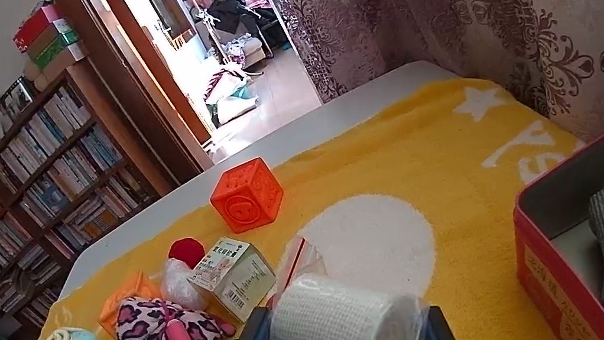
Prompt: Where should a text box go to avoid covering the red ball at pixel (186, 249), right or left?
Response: right

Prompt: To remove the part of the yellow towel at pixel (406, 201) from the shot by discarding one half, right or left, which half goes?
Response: right

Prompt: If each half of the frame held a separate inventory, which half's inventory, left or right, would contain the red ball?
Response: left

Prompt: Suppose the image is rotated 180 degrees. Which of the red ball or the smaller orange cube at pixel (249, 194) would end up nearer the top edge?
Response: the red ball

